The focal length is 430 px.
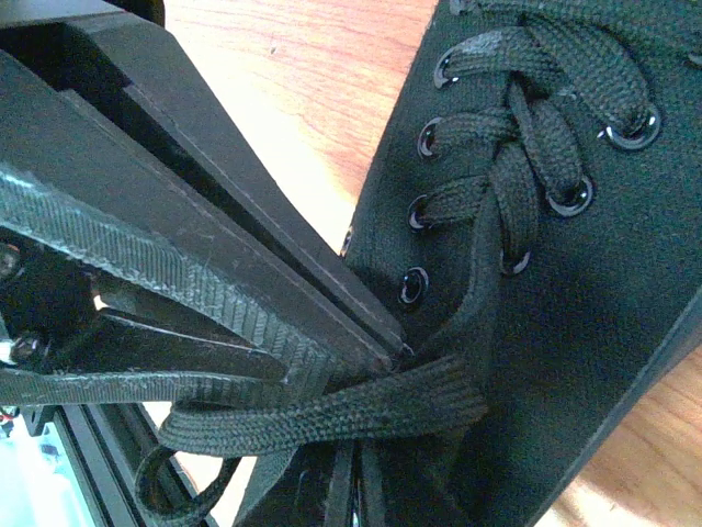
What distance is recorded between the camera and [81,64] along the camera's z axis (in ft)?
0.233

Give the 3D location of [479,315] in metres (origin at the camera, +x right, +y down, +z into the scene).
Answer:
(0.023, 0.009, 0.075)

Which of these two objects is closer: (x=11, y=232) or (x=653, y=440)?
(x=11, y=232)

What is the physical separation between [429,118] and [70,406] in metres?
0.342

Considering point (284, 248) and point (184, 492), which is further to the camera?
point (184, 492)

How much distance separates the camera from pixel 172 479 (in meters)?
0.240

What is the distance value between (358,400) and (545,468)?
0.166 ft

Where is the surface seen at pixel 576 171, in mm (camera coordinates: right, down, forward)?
(42, -17, 79)

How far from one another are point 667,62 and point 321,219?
121 mm

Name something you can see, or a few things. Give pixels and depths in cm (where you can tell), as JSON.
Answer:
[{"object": "shoe", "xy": [570, 286], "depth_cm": 8.4}, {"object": "flat lace", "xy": [329, 412]}]

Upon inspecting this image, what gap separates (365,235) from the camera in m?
0.104

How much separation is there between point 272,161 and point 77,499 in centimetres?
26.7

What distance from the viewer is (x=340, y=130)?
0.171 meters

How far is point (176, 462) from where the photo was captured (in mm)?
239

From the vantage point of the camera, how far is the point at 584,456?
87mm

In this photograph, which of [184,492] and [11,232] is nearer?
[11,232]

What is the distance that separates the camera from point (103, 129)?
61mm

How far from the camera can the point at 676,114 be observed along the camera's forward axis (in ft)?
0.246
